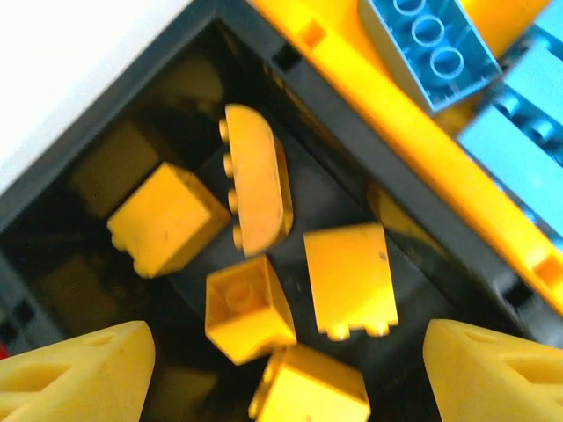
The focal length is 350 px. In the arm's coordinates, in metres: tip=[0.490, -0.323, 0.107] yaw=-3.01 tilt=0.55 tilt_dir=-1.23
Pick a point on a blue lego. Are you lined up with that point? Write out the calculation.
Blue lego: pixel (441, 61)
Where the gripper would land: (308, 294)
Offset right in the image: about 0.062 m
Offset up in the image: about 0.105 m
Image right, in the arm's axes = (cos(yaw), sin(yaw)) = (cos(-3.01), sin(-3.01)) = (-0.991, -0.131)
Image up, in the arm's axes = (-sin(yaw), cos(yaw)) = (0.131, -0.991)
Move = offset right * image right + offset up * image up = 0.062 * (-0.991, -0.131) + 0.105 * (0.131, -0.991) = (-0.048, -0.112) m
New position = tip + move = (0.490, -0.323) + (-0.048, -0.112) = (0.442, -0.435) m
Length of the move = sqrt((-0.048)^2 + (-0.112)^2) = 0.122 m
Lined up (within 0.02 m)? 0.122 >= 0.02, so no
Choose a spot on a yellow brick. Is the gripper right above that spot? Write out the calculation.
Yellow brick: pixel (171, 217)
Where the gripper would land: (308, 294)
Offset right in the image: about -0.056 m
Offset up in the image: about 0.038 m
Image right, in the arm's axes = (cos(yaw), sin(yaw)) = (cos(-3.01), sin(-3.01)) = (-0.991, -0.131)
Image up, in the arm's axes = (-sin(yaw), cos(yaw)) = (0.131, -0.991)
Move = offset right * image right + offset up * image up = -0.056 * (-0.991, -0.131) + 0.038 * (0.131, -0.991) = (0.060, -0.030) m
New position = tip + move = (0.490, -0.323) + (0.060, -0.030) = (0.550, -0.353) m
Length of the move = sqrt(0.060^2 + (-0.030)^2) = 0.067 m
Lined up (within 0.02 m)? 0.067 >= 0.02, so no
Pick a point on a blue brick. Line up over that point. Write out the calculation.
Blue brick: pixel (519, 164)
Where the gripper would land: (308, 294)
Offset right in the image: about 0.084 m
Offset up in the image: about 0.054 m
Image right, in the arm's axes = (cos(yaw), sin(yaw)) = (cos(-3.01), sin(-3.01)) = (-0.991, -0.131)
Image up, in the arm's axes = (-sin(yaw), cos(yaw)) = (0.131, -0.991)
Move = offset right * image right + offset up * image up = 0.084 * (-0.991, -0.131) + 0.054 * (0.131, -0.991) = (-0.076, -0.065) m
New position = tip + move = (0.490, -0.323) + (-0.076, -0.065) = (0.414, -0.388) m
Length of the move = sqrt((-0.076)^2 + (-0.065)^2) = 0.100 m
Lined up already (within 0.02 m)? 0.100 >= 0.02, so no
